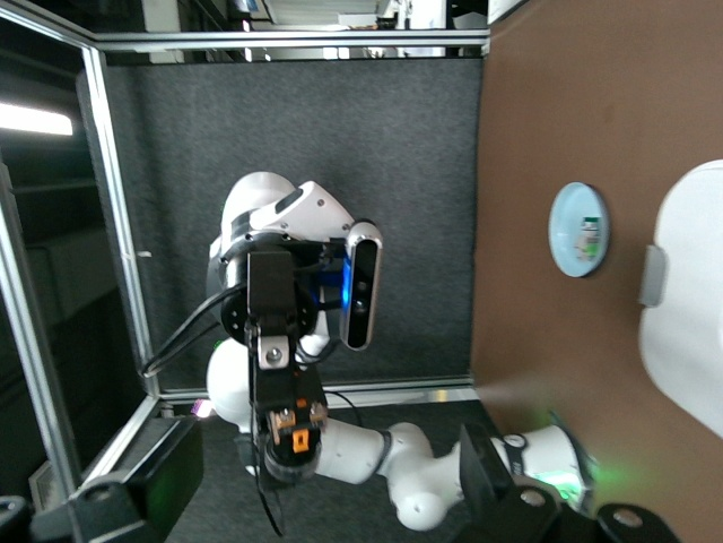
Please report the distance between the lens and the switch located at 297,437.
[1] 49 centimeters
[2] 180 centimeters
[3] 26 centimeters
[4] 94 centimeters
[3] 26 centimeters

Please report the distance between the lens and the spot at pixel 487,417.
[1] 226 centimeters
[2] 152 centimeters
[2] 152 centimeters

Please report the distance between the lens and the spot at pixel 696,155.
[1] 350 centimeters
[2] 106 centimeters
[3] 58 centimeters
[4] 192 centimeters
[3] 58 centimeters

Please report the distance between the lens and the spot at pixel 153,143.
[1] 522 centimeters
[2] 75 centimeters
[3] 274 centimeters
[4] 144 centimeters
[4] 144 centimeters

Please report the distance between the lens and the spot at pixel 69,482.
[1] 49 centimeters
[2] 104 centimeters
[2] 104 centimeters

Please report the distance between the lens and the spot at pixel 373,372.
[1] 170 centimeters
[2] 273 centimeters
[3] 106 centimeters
[1] 170 centimeters

